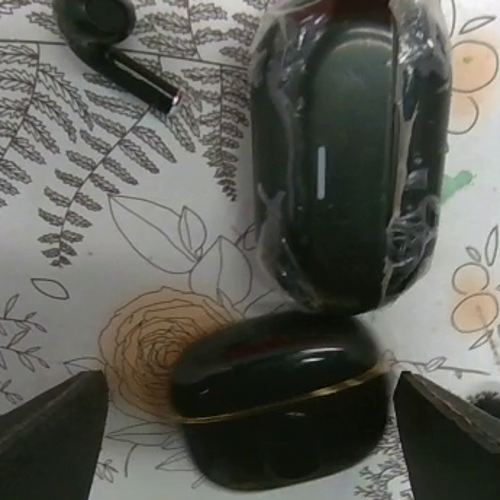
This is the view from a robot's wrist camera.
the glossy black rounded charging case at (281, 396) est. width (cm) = 5
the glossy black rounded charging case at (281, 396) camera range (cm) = 14
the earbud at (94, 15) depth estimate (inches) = 4
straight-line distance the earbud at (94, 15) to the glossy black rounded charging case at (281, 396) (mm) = 89
